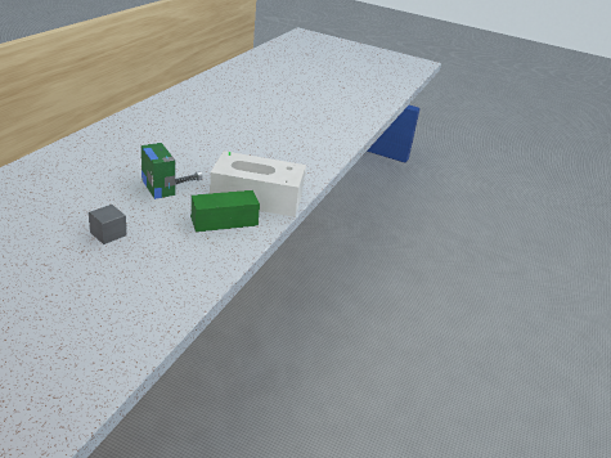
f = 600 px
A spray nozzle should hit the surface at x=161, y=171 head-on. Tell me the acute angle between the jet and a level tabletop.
0 degrees
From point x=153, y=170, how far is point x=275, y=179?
226 mm
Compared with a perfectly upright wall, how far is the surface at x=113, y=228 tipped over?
1 degree
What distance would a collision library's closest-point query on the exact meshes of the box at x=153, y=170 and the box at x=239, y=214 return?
81 mm
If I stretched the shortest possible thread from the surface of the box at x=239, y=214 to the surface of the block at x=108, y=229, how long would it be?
115 mm
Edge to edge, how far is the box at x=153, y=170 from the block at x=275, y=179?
68 mm
